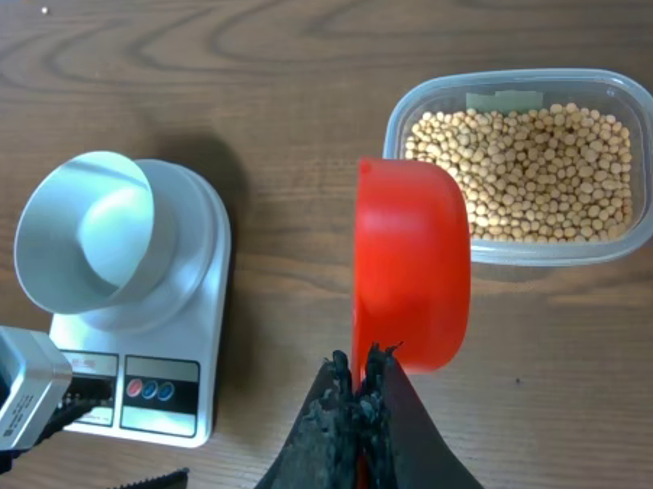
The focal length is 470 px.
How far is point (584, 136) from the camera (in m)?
0.294
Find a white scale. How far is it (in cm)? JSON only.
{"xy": [139, 343], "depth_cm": 36.6}
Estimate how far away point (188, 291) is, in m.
0.355
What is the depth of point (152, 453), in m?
0.363
